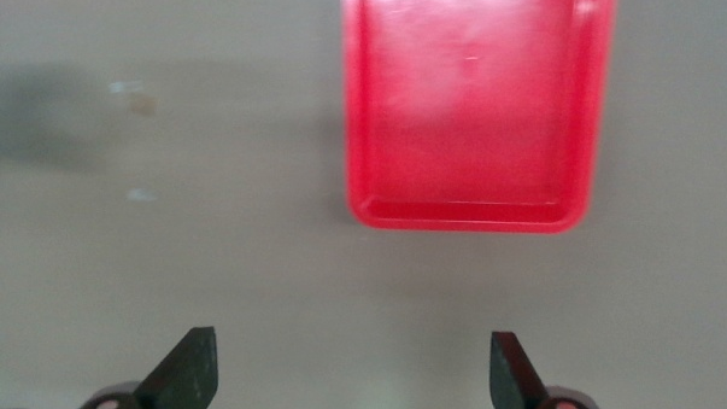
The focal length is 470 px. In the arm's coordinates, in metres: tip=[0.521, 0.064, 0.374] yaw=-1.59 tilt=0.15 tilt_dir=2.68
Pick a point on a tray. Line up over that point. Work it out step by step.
Tray: pixel (478, 5)
Spot straight below the gripper: (397, 140)
Error right in the picture ≈ 0.084 m
Error up in the picture ≈ 0.144 m
Picture right, in the arm's axes = (cos(yaw), sin(yaw)) = (cos(-1.59), sin(-1.59)) = (-0.019, -1.000)
Picture up, in the arm's axes = (-sin(yaw), cos(yaw)) = (1.000, -0.019)
Move = error right × picture right + error up × picture up = 0.084 × (-0.019, -1.000) + 0.144 × (1.000, -0.019) = (0.142, -0.087) m
New position = tip + move = (0.521, 0.064) + (0.142, -0.087) = (0.663, -0.023) m
Distance to move = √(0.142² + (-0.087)²) = 0.167 m
Lined up before moving (within 0.02 m)? 0.167 ≥ 0.02, so no
